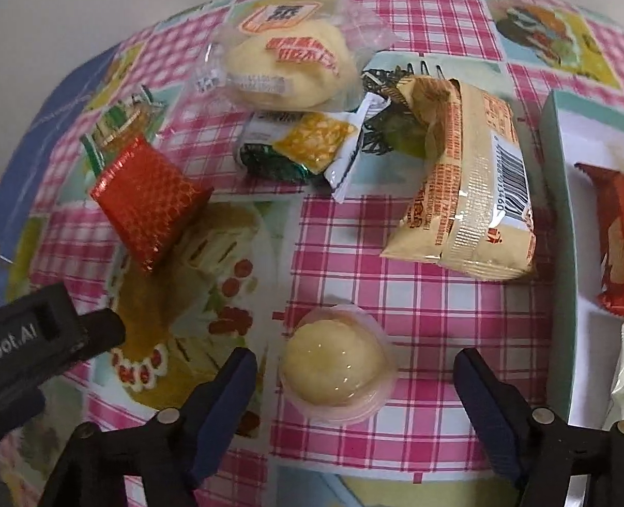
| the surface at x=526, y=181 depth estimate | 0.104 m |
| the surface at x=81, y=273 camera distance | 0.179 m |
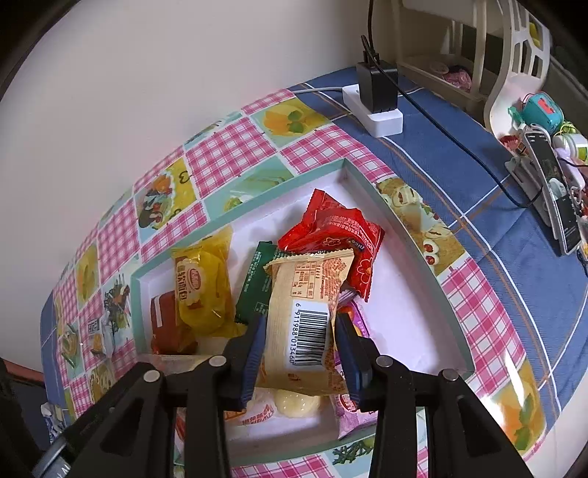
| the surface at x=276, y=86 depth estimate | 0.342 m |
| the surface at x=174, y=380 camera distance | 0.067 m |
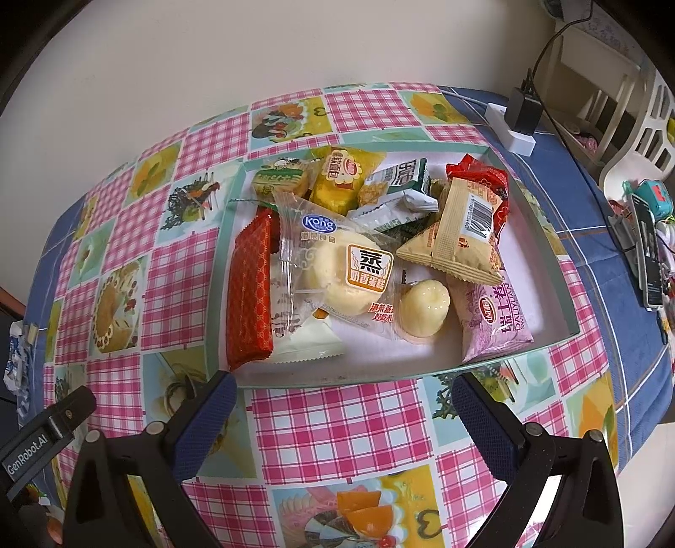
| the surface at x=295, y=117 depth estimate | 0.317 m |
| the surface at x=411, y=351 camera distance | 0.182 m |
